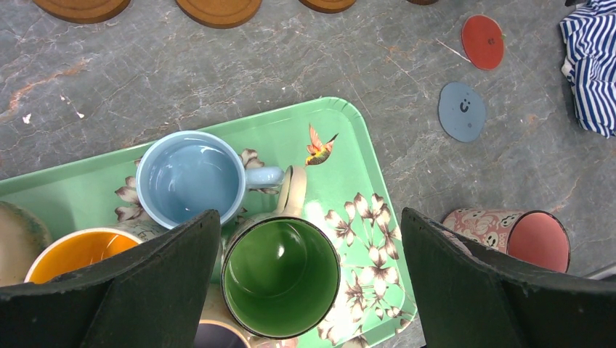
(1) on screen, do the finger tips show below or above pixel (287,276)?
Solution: In the picture, the finger tips are above pixel (287,276).
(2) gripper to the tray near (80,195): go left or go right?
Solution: Hmm, left.
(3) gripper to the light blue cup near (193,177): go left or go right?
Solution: Hmm, left.
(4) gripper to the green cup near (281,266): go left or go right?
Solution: Hmm, left.
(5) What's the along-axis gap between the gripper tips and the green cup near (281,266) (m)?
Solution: It's 0.068 m.
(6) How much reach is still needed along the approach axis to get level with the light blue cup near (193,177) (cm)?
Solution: Looks like 14.1 cm.
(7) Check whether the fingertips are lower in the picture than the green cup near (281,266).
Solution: No.
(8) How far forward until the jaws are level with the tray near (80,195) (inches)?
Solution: About 4.4 in along the axis.
